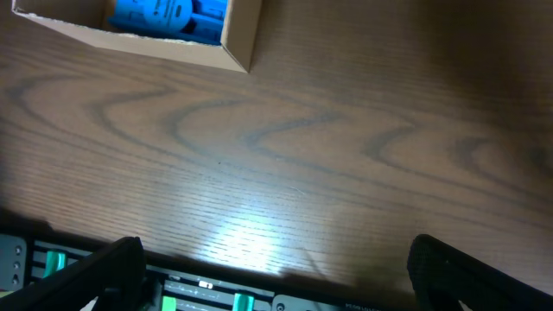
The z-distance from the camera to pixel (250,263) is 33.4cm.
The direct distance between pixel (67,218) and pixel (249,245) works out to 23.6cm.
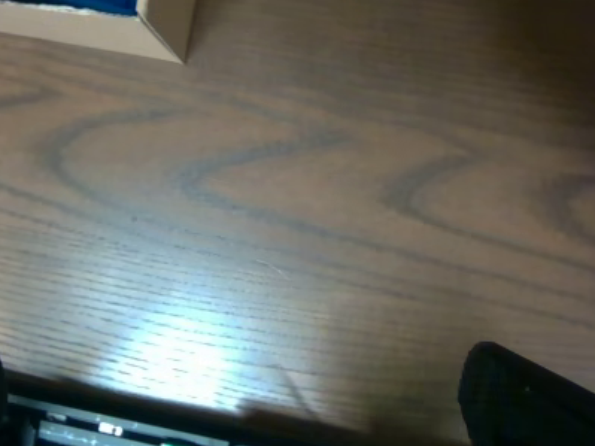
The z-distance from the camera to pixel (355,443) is 33.9cm.
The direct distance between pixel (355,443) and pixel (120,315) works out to 18.2cm.
